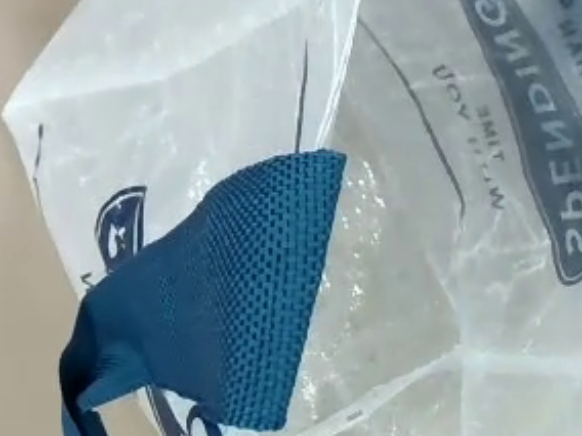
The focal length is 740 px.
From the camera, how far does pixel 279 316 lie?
10.7 centimetres

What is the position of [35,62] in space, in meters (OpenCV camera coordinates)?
(-0.121, -0.079, 0.342)

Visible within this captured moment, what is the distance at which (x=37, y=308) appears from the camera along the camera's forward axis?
1.161ft

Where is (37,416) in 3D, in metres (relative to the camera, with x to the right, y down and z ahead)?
(-0.128, 0.099, 0.350)

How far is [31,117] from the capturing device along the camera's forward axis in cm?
33.9

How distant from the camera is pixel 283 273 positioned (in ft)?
0.349

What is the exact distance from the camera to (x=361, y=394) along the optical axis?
39.5 cm

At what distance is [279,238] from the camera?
106 mm

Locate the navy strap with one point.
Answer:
[222,308]

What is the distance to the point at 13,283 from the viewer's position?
0.350m

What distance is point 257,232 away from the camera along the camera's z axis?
106mm
